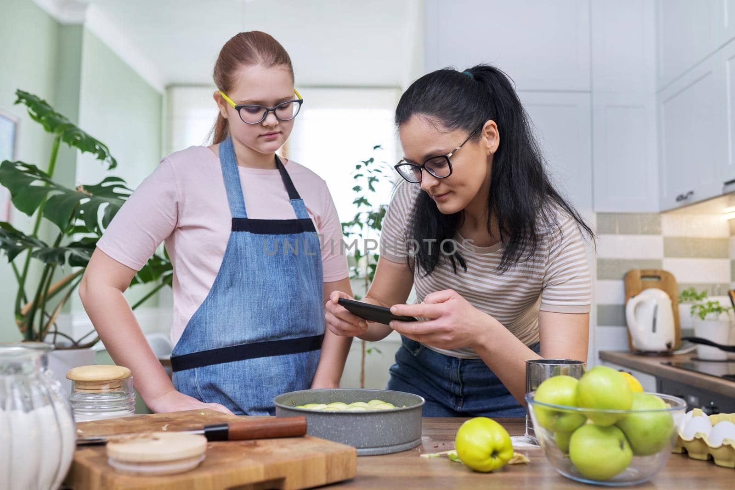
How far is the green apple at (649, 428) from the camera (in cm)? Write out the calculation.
Edges: (644, 392), (644, 455)
Actual size ≈ 7.3 cm
Apparent size = 455 − 392 = 63 px
Focal length ≈ 620 px
Distance from the camera = focal length × actual size / apparent size = 620 × 7.3 / 63 = 71.8 cm
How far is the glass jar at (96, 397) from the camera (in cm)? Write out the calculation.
Edges: (69, 395), (135, 395)
Actual size ≈ 10.6 cm
Apparent size = 135 − 69 = 66 px
Distance from the camera = focal length × actual size / apparent size = 620 × 10.6 / 66 = 99.6 cm
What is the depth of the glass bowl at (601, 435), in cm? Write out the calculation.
Edges: (528, 409), (685, 412)
Actual size ≈ 18.3 cm
Apparent size = √((685 − 528)² + (412 − 409)²) = 157 px
Distance from the camera = focal length × actual size / apparent size = 620 × 18.3 / 157 = 72.3 cm
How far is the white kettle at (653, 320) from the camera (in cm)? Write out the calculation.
Edges: (650, 288), (650, 352)
Actual size ≈ 30.5 cm
Apparent size = 352 − 288 = 64 px
Distance from the camera = focal length × actual size / apparent size = 620 × 30.5 / 64 = 295.5 cm
